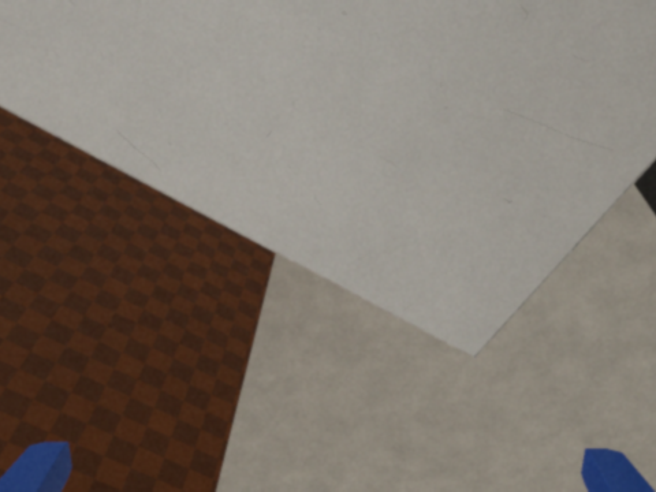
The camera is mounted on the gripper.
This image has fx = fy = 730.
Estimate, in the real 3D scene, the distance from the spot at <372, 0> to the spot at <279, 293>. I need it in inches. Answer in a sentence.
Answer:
The distance is about 48.0 in.
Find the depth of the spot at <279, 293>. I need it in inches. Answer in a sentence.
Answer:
It's roughly 55.7 in from the lens.
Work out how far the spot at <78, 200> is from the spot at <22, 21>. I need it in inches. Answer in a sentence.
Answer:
I get 23.1 in.
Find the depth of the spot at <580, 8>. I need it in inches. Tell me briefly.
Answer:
Approximately 8.2 in.
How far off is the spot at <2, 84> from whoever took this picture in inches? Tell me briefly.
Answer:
Depth: 9.2 in.
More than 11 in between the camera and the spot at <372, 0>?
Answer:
no
